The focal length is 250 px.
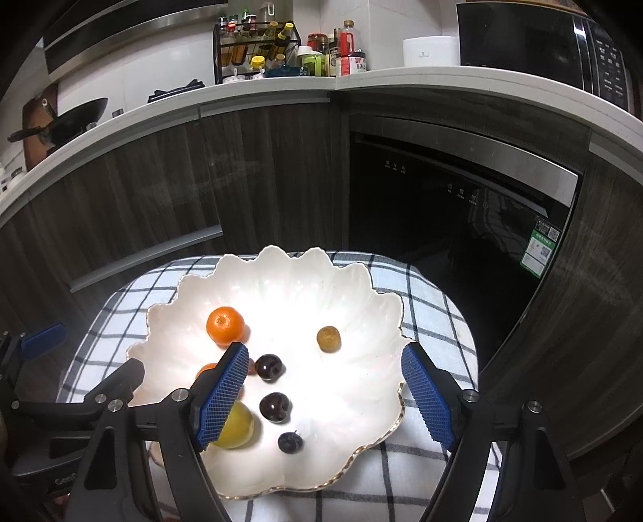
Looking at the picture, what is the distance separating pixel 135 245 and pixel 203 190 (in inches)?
10.20

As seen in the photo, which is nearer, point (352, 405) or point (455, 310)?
point (352, 405)

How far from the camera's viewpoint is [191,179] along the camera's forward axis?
54.5 cm

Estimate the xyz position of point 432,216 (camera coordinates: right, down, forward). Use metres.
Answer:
(0.226, -0.127, 0.477)

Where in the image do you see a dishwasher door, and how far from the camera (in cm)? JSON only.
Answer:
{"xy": [442, 209], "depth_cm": 44.4}

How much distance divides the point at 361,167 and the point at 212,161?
40.4 cm

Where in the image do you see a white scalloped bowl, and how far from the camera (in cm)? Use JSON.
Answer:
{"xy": [362, 321], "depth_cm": 26.6}

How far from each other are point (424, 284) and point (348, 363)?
17.8cm

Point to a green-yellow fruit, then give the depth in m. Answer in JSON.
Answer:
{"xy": [237, 428], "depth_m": 0.163}

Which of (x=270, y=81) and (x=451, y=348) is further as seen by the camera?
(x=270, y=81)

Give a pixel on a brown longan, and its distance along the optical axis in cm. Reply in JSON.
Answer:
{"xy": [328, 339], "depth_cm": 25.6}

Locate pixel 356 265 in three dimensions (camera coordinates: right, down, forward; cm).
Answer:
(3.5, -1.3, 28.2)

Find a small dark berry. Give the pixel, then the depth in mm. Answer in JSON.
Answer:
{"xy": [290, 443], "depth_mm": 173}

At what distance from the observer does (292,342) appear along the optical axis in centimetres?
27.9

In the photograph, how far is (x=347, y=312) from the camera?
11.06 inches

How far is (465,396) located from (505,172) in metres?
0.37

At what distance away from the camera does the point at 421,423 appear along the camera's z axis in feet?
0.63

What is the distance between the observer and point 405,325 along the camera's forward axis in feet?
0.95

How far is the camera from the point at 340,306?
11.33 inches

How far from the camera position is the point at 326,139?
649 millimetres

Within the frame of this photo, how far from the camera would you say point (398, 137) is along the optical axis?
0.47m

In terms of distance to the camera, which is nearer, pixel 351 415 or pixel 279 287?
pixel 351 415
